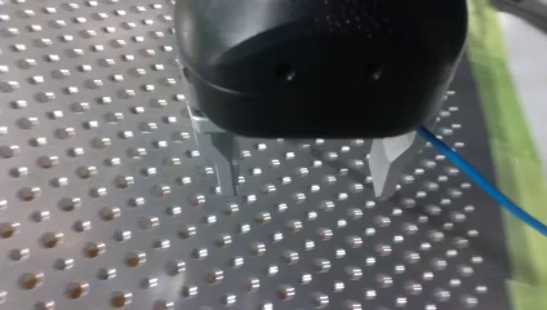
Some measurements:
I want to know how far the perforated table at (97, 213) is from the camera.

0.20 m from the camera.

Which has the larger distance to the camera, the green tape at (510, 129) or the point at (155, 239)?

the green tape at (510, 129)

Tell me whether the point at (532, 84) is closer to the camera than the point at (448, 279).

no

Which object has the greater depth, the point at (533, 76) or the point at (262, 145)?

Probably the point at (533, 76).

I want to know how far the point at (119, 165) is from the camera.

That's 0.22 m.

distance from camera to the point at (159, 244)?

I'd say 0.21 m.

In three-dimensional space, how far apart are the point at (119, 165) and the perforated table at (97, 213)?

Roughly 0.03 m in a straight line.

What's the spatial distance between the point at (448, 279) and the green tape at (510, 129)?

It's about 0.18 m.

